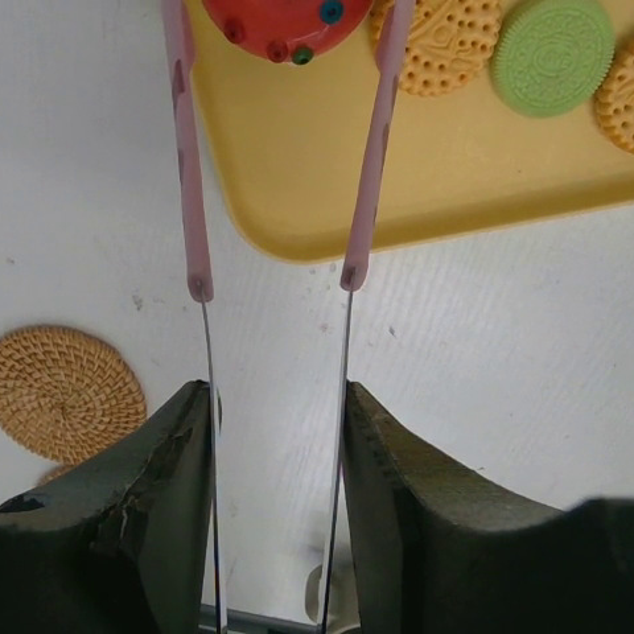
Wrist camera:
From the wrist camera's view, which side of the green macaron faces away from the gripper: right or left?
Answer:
Right.
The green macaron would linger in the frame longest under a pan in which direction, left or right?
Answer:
Right.
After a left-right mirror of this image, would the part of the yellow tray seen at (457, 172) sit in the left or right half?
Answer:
Left.
